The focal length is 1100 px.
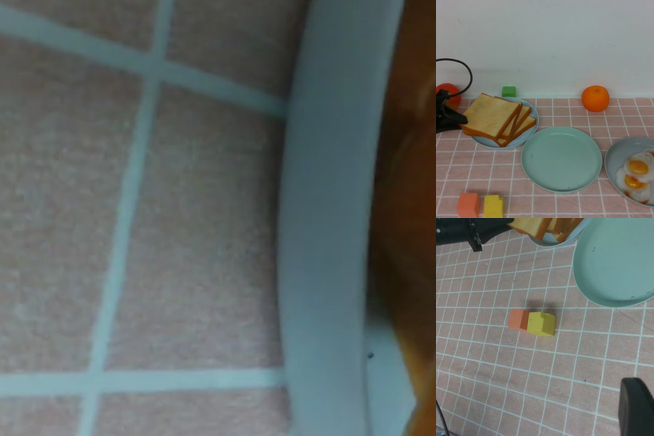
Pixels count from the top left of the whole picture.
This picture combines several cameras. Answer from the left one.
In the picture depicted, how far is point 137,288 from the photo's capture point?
139mm

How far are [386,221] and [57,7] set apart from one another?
0.06 metres

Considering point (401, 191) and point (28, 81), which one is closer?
point (28, 81)

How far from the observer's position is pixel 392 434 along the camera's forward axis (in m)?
0.18

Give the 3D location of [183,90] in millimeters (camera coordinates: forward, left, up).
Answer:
(139, 4, 16)

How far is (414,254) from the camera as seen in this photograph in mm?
150

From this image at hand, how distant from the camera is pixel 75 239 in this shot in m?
0.13

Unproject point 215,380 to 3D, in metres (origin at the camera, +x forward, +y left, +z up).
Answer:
(0.154, 0.000, -0.023)

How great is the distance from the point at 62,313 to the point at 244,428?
0.145 ft

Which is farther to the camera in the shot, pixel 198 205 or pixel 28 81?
pixel 198 205

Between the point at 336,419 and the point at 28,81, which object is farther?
the point at 336,419

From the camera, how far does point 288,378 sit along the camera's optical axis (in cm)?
16.1

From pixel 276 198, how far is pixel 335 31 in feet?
0.08

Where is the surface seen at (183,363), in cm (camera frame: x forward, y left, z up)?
(14.8, 0.5, -1.9)

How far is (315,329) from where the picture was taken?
15.2cm

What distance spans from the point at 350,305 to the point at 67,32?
5.2 centimetres

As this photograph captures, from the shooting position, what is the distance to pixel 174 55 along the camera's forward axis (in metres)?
0.14

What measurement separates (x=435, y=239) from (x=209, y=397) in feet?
0.12

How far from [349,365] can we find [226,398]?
0.02 metres

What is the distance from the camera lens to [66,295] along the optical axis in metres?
0.13

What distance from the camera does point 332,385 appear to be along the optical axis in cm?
15.2
